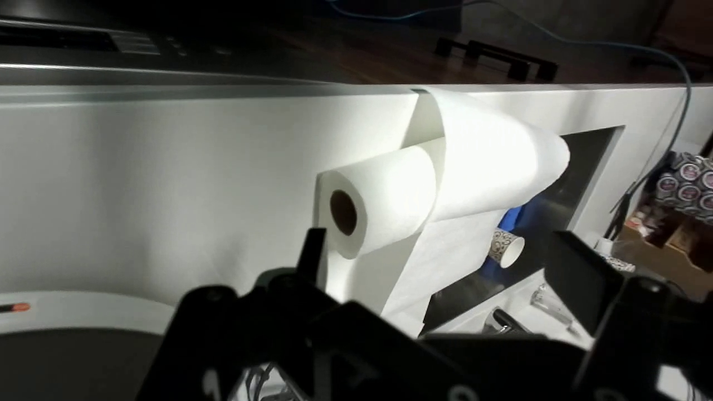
Between the spot at pixel (189, 111) and the spot at pixel (411, 93), what's closest to the camera? Reply in plain English. -> Between the spot at pixel (189, 111) and the spot at pixel (411, 93), the one that comes first in depth is the spot at pixel (189, 111).
Tell me the distance from the camera to the paper towel roll located at (415, 192). Reply in plain English. -> Relative to the camera, the paper towel roll located at (415, 192) sits at a depth of 38.9 centimetres.
Depth reading at the spot at pixel (164, 102)? Reply in plain English. -> The spot at pixel (164, 102) sits 28.6 centimetres from the camera.
Distance between the paper towel roll located at (415, 192) and the spot at pixel (411, 93) please
Reply in plain English. -> From the paper towel roll located at (415, 192) to the spot at pixel (411, 93) it is 11.7 centimetres.
How far does the spot at pixel (616, 24) sit from the spot at pixel (164, 102)? Reply in plain English. -> A straight line from the spot at pixel (164, 102) to the spot at pixel (616, 24) would be 257.6 centimetres long.
Please tell me the depth of the spot at pixel (616, 24) as seen from the camera. Reply in plain English. -> In this image, the depth of the spot at pixel (616, 24) is roughly 218.3 centimetres.
The spot at pixel (473, 226) nearer to the lens than the spot at pixel (140, 164)? -> no
what depth is the spot at pixel (509, 88) at
Reply in plain English. -> The depth of the spot at pixel (509, 88) is 56.0 centimetres.
